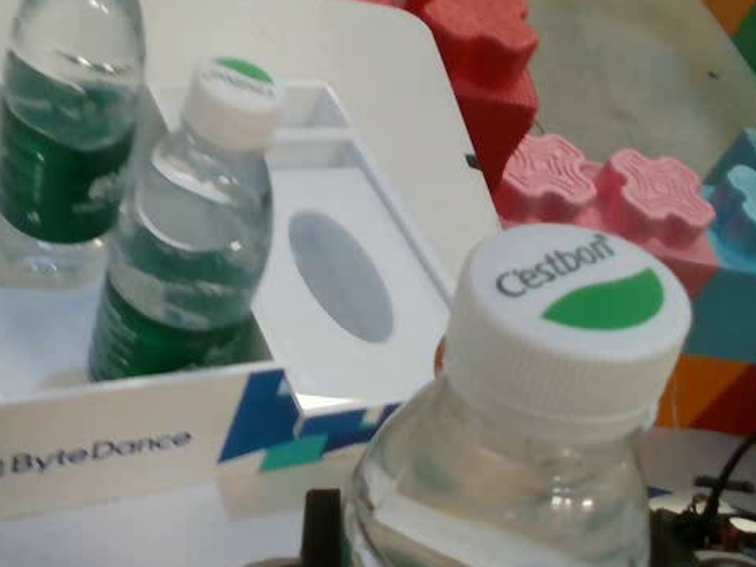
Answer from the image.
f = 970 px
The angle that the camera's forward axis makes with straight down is 50 deg.
